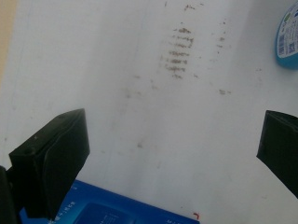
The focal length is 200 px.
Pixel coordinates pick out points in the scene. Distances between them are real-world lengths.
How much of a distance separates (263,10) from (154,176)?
11.16 inches

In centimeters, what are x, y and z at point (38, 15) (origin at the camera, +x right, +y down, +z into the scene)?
(-17.2, -15.1, 31.8)

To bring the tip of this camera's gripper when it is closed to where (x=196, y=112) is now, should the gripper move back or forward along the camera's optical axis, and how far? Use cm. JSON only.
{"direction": "forward", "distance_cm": 18.0}

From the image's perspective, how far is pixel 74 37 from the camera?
312 millimetres

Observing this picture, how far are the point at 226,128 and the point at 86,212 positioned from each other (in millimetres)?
217

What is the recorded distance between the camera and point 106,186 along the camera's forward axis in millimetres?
317

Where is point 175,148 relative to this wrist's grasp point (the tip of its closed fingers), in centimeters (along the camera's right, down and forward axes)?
(2.7, 4.7, 18.7)

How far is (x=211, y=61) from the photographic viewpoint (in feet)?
0.944

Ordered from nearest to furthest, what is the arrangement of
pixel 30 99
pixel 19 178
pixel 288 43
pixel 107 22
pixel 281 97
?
pixel 19 178
pixel 288 43
pixel 281 97
pixel 107 22
pixel 30 99

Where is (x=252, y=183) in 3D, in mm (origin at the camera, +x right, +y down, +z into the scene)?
(151, 104, 288)

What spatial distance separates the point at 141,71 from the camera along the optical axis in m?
0.301

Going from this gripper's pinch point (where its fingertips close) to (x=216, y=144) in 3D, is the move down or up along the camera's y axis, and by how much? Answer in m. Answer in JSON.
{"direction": "down", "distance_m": 0.039}

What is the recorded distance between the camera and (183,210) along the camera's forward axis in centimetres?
30.3

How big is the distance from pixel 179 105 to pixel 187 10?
5.40 inches

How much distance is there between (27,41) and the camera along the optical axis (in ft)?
1.058

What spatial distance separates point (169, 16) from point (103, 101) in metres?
0.159

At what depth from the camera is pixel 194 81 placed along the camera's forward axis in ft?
0.958

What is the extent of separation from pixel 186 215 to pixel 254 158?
0.131 meters

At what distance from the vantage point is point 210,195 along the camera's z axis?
29.7cm

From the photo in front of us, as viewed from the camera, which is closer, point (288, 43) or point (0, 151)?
point (288, 43)

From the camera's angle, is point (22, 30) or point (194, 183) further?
point (22, 30)

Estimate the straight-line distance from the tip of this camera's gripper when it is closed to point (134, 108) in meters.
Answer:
0.195

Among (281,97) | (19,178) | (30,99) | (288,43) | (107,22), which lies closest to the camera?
(19,178)

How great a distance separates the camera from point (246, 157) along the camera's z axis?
288 millimetres

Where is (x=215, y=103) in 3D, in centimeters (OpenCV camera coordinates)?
(9.6, -1.3, 29.0)

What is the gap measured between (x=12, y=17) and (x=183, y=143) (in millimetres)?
344

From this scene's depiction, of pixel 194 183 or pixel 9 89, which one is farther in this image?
pixel 9 89
